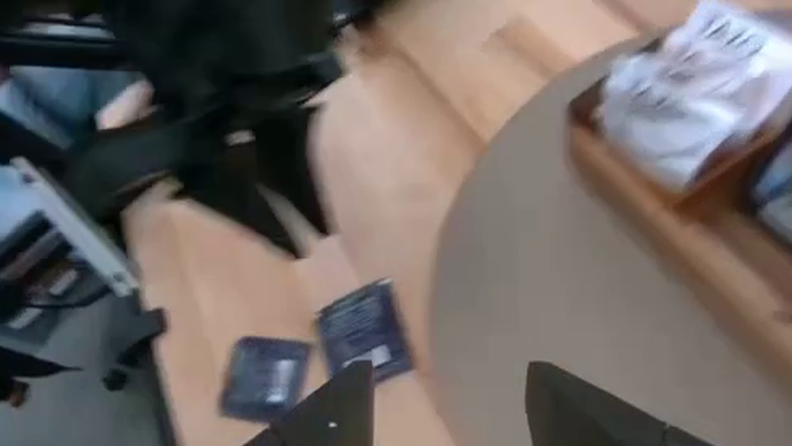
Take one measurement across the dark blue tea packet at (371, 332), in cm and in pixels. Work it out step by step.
True size ≈ 6.2 cm
Opposite edges: (324, 346), (401, 325)
Size in pixels = √((401 - 324)² + (346 - 325)²) = 80 px
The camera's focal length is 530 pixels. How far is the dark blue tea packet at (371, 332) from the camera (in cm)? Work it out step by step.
Distance from the camera = focal length · true size / size in pixels = 530 · 6.2 / 80 = 41.1 cm
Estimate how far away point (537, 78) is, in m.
0.408
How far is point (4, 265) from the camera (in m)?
0.589
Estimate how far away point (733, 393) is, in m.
0.281
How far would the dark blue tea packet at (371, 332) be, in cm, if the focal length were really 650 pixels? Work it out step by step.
Distance from the camera = focal length · true size / size in pixels = 650 · 6.2 / 80 = 50.4 cm
